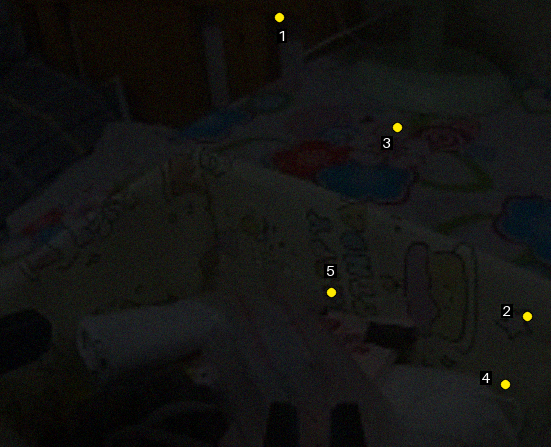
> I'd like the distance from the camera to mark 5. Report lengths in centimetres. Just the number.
22
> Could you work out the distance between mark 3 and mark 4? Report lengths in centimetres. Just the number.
32
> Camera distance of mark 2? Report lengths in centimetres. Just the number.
17
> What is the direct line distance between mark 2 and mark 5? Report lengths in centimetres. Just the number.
9
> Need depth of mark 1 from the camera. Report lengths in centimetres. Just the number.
74
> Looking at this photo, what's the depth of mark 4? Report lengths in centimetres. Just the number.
18
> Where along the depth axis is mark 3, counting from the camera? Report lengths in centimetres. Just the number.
46
